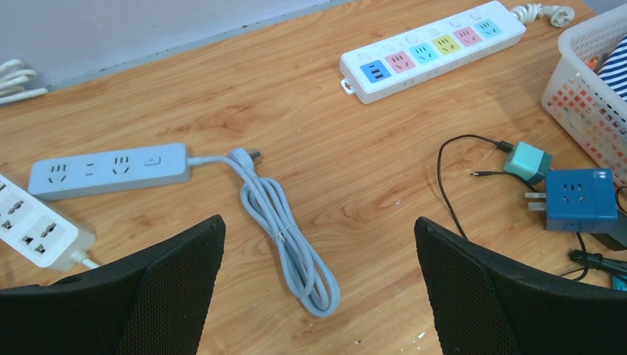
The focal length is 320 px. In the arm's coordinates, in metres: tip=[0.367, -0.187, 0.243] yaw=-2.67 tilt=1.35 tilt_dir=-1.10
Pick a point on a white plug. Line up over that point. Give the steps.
White plug: pixel (40, 233)
Going straight down, the gripper lands at: (313, 287)
Error right in the image ≈ -0.291 m
Error up in the image ≈ 0.046 m
Image right, in the arm's axes = (cos(yaw), sin(yaw)) = (cos(-2.67), sin(-2.67)) = (-0.891, -0.454)
Image up, in the arm's axes = (-sin(yaw), cos(yaw)) = (0.454, -0.891)
Move = error right * image right + error up * image up = -0.291 * (-0.891, -0.454) + 0.046 * (0.454, -0.891) = (0.280, 0.091) m
Goal = tip + move = (0.367, -0.187) + (0.280, 0.091) = (0.647, -0.096) m
Length of the move = sqrt(0.280^2 + 0.091^2) = 0.294 m
Lined up before the move (within 0.02 m)? 0.294 >= 0.02, so no
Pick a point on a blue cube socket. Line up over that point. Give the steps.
Blue cube socket: pixel (580, 188)
Going straight down, the gripper lands at: (313, 287)
Error right in the image ≈ 0.291 m
Error up in the image ≈ 0.105 m
Image right, in the arm's axes = (cos(yaw), sin(yaw)) = (cos(-2.67), sin(-2.67)) = (-0.891, -0.454)
Image up, in the arm's axes = (-sin(yaw), cos(yaw)) = (0.454, -0.891)
Move = error right * image right + error up * image up = 0.291 * (-0.891, -0.454) + 0.105 * (0.454, -0.891) = (-0.212, -0.226) m
Goal = tip + move = (0.367, -0.187) + (-0.212, -0.226) = (0.155, -0.413) m
Length of the move = sqrt((-0.212)^2 + (-0.226)^2) = 0.310 m
Lined up before the move (within 0.02 m)? 0.310 >= 0.02, so no
